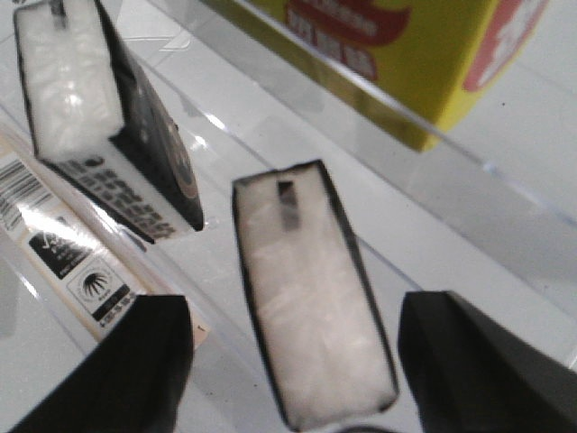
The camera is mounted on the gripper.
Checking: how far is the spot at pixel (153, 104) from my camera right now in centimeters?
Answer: 13.8
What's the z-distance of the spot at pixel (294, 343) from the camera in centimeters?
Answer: 8.7
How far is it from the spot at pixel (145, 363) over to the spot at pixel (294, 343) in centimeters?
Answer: 2.9
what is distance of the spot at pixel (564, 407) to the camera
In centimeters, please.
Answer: 7.0
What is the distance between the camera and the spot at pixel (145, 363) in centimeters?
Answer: 8.7
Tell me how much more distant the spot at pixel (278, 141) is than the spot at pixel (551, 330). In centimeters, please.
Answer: 5.1
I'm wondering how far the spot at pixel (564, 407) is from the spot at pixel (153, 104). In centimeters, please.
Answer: 12.5
